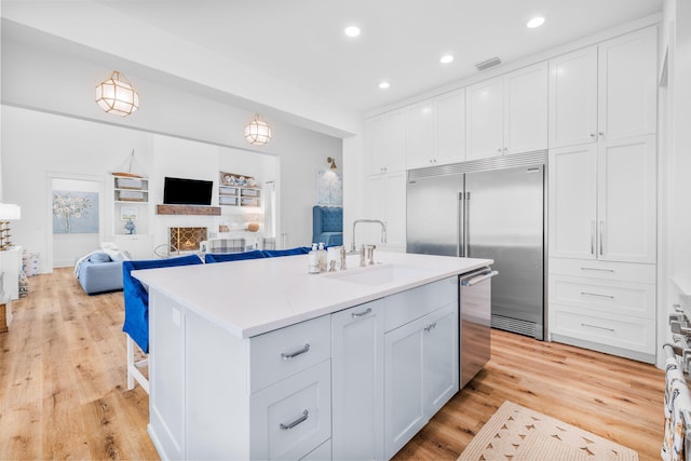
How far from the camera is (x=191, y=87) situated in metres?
2.92

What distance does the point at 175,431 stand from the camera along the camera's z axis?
4.42 ft

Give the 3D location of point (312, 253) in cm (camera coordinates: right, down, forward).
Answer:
(-19, 13, 178)

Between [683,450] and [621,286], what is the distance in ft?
7.77

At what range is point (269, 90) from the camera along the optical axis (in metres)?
3.44

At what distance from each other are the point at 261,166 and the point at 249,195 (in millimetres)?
937

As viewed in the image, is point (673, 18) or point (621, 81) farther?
point (621, 81)

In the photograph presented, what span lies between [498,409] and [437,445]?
21.2 inches

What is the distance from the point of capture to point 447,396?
1.82m

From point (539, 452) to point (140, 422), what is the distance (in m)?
2.13

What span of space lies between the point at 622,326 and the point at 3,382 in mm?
4748

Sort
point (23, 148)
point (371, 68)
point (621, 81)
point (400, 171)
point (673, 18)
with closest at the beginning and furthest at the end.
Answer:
point (673, 18) → point (621, 81) → point (371, 68) → point (400, 171) → point (23, 148)

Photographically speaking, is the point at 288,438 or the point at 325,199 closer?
the point at 288,438

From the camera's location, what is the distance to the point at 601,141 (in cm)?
262

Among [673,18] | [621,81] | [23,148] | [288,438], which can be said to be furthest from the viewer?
[23,148]

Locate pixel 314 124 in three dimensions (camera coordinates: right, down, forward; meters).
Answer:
(-0.40, -1.38, 4.04)

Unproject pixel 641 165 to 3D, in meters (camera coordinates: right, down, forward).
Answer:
(2.34, -0.51, 2.45)

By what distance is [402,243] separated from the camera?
4047 millimetres

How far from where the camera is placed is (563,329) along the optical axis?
2.86 metres

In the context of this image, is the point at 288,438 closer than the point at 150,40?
Yes

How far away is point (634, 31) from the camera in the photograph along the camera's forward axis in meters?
2.50

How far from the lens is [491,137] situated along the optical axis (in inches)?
128

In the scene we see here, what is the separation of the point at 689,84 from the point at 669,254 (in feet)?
3.43
